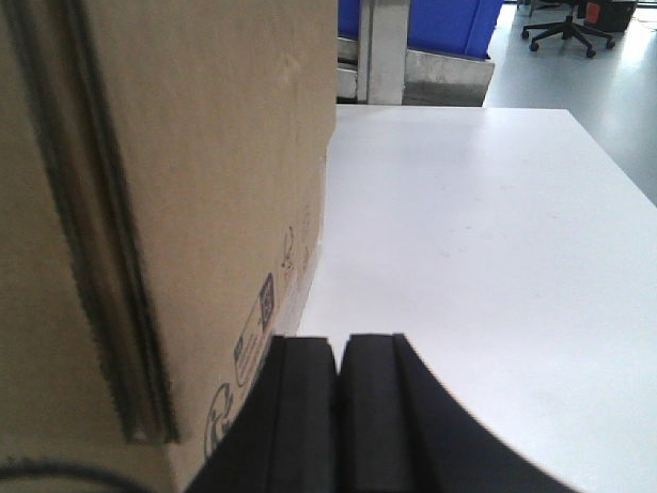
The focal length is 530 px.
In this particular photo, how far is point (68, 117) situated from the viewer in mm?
90

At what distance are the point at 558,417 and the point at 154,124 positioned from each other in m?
0.287

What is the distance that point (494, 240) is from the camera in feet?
1.479

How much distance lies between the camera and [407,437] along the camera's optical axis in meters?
0.080

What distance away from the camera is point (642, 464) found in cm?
28.2

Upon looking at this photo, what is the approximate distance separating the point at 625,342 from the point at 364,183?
10.80 inches

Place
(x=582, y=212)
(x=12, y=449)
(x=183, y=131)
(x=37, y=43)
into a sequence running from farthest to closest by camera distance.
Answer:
(x=582, y=212), (x=12, y=449), (x=183, y=131), (x=37, y=43)

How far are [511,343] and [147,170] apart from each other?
0.305 meters

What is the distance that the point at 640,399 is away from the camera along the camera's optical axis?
1.036ft

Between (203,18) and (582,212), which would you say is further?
(582,212)

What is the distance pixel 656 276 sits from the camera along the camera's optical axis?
408mm

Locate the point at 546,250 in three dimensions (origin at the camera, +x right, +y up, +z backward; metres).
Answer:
(0.179, -0.003, -0.438)

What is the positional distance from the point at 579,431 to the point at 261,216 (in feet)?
0.737

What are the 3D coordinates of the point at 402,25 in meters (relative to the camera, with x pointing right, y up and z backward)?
(0.092, 0.277, -0.658)

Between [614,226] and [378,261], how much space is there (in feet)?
0.703

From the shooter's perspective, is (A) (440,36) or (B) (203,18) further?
(A) (440,36)

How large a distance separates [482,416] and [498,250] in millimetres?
172

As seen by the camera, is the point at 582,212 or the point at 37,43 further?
the point at 582,212

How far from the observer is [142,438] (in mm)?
134

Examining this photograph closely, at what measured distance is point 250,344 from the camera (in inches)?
7.80

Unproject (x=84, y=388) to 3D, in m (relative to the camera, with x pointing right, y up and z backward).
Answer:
(-0.056, -0.033, -0.126)

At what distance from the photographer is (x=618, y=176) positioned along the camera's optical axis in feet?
1.765

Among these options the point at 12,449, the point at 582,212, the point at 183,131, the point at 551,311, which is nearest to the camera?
the point at 183,131
